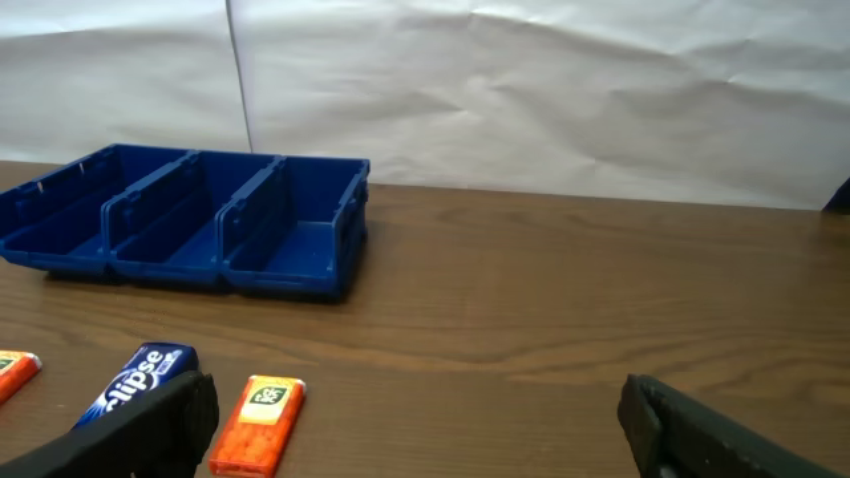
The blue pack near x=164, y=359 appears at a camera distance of 29 cm.
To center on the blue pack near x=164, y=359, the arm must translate left.
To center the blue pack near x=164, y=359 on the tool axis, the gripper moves 18 cm to the left and 13 cm down.
